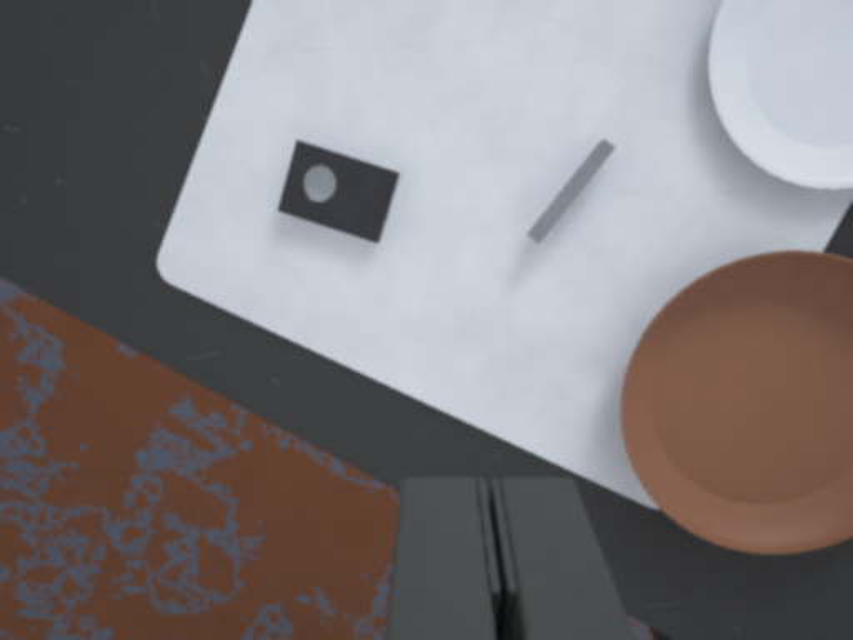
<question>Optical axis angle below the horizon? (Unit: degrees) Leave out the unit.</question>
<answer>79</answer>
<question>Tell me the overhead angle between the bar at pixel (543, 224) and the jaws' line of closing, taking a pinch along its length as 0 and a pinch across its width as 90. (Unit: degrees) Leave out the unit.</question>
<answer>53</answer>
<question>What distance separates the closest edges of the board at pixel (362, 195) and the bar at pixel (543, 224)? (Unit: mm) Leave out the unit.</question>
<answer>87</answer>
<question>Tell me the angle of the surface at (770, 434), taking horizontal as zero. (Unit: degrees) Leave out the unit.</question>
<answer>0</answer>
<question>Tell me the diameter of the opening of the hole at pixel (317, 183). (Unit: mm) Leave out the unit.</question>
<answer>23</answer>
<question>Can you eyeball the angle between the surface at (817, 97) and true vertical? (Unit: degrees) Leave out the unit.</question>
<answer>90</answer>
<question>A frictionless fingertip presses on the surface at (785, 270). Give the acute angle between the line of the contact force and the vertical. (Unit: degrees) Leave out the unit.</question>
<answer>33</answer>
